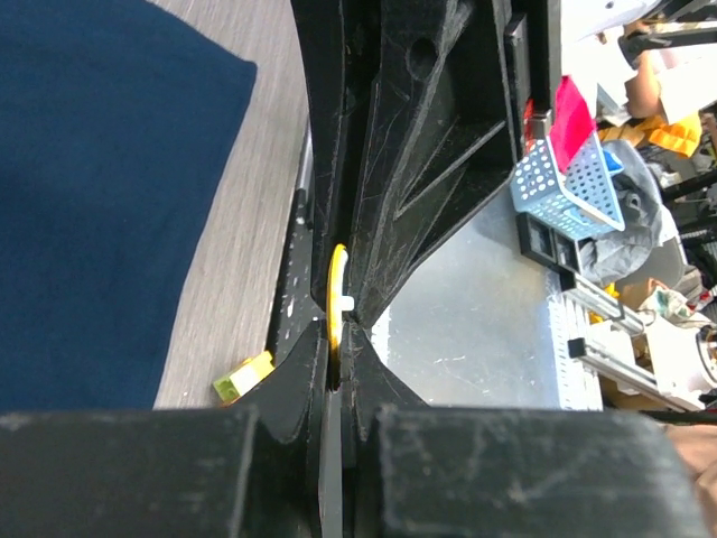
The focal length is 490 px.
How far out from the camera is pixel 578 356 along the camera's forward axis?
75.4 cm

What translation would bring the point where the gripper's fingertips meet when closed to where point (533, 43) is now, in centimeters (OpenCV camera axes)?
(6.3, -8.9, 0.2)

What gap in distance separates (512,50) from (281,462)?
0.137 metres

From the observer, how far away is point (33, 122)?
13.52 inches

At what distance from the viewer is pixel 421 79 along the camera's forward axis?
0.125m

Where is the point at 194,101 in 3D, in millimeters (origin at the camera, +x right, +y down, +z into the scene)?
(-155, -157, 448)

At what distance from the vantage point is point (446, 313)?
1.946 ft

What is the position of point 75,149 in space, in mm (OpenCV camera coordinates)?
(-216, -91, 358)

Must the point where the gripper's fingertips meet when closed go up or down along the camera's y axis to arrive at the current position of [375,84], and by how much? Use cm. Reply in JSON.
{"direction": "up", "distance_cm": 7.0}

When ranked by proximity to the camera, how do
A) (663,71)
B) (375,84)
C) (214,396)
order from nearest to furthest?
1. (375,84)
2. (214,396)
3. (663,71)

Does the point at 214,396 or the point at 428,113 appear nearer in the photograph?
the point at 428,113

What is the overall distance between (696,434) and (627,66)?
0.896m

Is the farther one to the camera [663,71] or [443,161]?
[663,71]

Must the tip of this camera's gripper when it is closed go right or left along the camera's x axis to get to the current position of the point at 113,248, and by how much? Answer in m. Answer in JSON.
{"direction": "left", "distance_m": 0.174}

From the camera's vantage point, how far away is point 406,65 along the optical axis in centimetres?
12.6

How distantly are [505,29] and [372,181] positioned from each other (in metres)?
0.059

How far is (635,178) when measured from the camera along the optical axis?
1306 mm

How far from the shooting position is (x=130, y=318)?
1.133 feet

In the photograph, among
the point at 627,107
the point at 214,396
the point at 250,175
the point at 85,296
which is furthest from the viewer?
the point at 627,107

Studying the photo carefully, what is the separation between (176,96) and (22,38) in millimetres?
121

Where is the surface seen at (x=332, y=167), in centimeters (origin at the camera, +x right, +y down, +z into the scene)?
(-0.8, -3.1, 14.6)

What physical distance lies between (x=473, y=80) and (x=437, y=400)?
43.8cm

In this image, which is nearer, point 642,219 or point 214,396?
point 214,396

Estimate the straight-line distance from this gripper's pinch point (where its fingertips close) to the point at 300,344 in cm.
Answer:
3.3

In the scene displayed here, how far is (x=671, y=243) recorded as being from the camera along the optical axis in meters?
1.417

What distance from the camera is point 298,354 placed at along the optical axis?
4.25 inches

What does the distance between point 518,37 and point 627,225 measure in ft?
4.469
